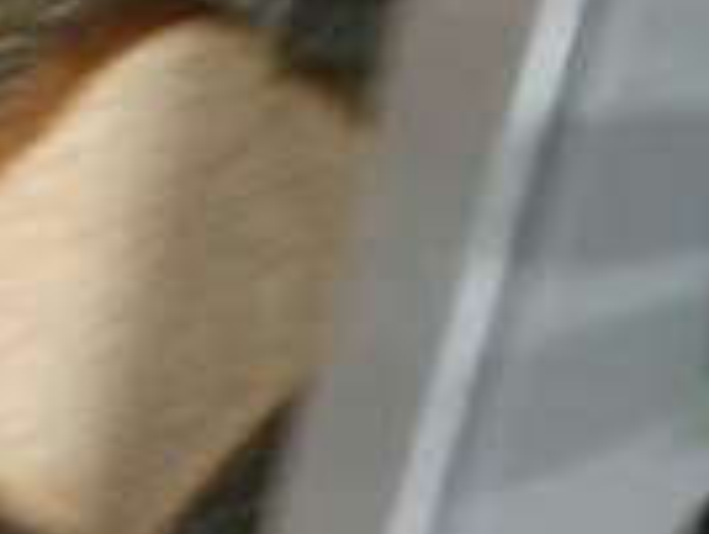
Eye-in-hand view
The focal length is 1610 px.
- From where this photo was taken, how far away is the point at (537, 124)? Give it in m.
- 0.216 metres.
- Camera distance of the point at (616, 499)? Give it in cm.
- 26.9 centimetres.
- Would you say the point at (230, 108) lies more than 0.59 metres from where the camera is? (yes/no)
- No.
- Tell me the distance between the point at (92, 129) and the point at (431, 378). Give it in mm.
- 93 millimetres.
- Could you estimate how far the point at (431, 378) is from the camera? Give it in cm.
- 23.3 centimetres.
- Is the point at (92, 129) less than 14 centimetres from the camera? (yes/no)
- No.
